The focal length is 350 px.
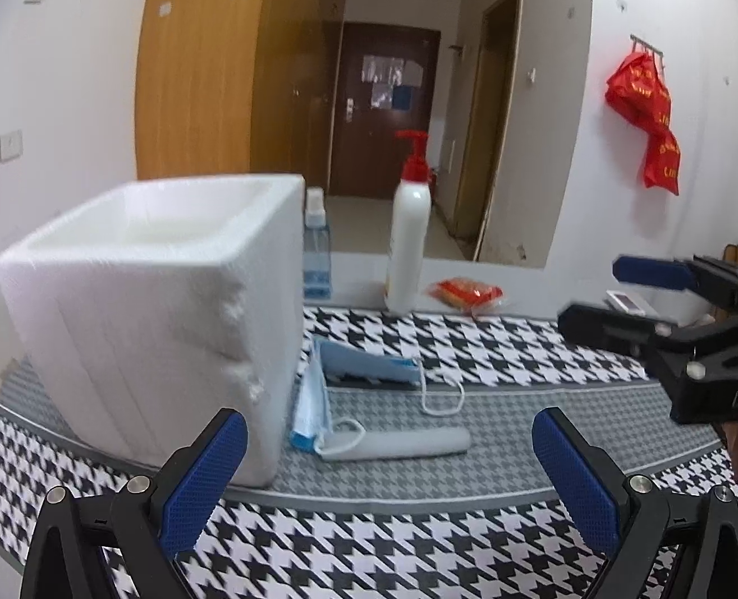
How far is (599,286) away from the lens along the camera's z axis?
20.40 inches

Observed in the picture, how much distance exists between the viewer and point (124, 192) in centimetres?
23.7

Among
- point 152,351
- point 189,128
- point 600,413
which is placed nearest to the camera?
point 152,351

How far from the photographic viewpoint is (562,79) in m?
1.102

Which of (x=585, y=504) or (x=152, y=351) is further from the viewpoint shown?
(x=152, y=351)

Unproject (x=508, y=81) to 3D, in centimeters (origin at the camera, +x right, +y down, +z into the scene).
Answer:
(85.5, -139.3, 174.3)

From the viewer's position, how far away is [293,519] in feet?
0.595

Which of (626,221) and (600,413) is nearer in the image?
(600,413)

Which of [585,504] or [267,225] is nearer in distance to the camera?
[585,504]

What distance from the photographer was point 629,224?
1208 millimetres

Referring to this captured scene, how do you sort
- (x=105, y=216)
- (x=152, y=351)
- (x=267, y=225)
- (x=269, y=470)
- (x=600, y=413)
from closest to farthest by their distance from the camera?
(x=152, y=351) → (x=267, y=225) → (x=269, y=470) → (x=105, y=216) → (x=600, y=413)

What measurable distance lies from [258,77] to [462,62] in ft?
7.895

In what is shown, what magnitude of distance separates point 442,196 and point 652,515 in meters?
3.476

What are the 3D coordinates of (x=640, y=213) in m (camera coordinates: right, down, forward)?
(1.223, -0.403, 1.178)

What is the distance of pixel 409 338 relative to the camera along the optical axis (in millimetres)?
358

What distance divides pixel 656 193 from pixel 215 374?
5.796ft

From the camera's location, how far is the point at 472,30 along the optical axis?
2300mm

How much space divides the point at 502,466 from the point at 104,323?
0.268m

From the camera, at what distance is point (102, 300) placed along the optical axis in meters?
0.122

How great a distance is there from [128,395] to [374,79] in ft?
12.562

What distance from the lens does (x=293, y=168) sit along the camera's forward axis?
201.0cm

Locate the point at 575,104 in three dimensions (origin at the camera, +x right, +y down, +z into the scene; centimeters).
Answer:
(81.0, -79.3, 103.9)

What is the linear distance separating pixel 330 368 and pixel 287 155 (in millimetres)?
1835
